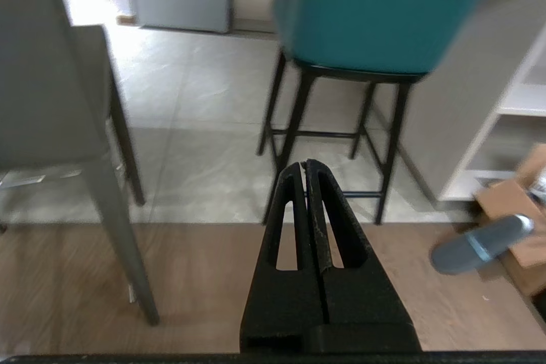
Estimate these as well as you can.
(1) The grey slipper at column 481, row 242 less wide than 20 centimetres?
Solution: Yep
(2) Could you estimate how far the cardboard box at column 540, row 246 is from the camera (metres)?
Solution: 0.891 metres from the camera.
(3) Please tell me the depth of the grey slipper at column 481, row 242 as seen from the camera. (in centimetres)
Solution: 96.4 centimetres, roughly.
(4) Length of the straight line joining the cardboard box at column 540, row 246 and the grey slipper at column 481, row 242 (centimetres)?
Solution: I'd say 14.1 centimetres.
